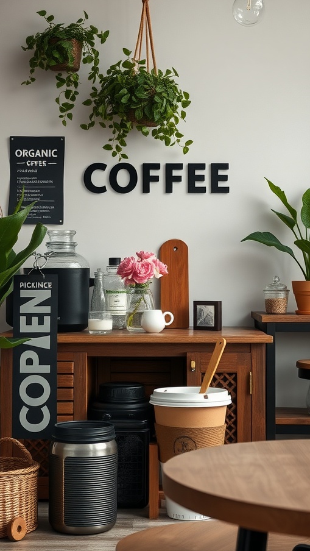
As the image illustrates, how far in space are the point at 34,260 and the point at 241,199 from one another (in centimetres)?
123

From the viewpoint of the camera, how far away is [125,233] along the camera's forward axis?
12.0 ft

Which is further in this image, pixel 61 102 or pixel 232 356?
pixel 61 102

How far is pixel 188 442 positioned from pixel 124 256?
1.24 meters

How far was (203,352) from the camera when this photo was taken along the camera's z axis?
3079 millimetres

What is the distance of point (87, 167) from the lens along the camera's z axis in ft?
12.0

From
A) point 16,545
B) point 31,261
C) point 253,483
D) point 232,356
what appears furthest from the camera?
point 31,261

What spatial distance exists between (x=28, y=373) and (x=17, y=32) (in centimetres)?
197

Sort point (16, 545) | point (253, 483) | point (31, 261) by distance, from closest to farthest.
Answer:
point (253, 483) < point (16, 545) < point (31, 261)

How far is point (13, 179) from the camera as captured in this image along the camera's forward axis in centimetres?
366

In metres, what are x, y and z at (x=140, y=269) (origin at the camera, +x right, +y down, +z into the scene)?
(-0.07, -0.03, 3.26)

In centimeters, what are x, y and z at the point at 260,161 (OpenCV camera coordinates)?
(60, -65, 364)

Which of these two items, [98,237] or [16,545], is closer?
[16,545]

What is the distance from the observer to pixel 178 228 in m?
3.64

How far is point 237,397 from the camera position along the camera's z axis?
10.1ft

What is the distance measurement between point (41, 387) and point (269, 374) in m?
1.09

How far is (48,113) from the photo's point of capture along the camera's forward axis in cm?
367

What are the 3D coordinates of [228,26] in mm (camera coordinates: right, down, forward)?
(421, -1420, 3640)

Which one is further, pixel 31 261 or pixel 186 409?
pixel 31 261

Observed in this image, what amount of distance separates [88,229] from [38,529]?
162cm

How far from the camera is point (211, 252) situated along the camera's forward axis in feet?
11.9

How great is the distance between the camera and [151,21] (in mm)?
3648

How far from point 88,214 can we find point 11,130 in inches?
26.1
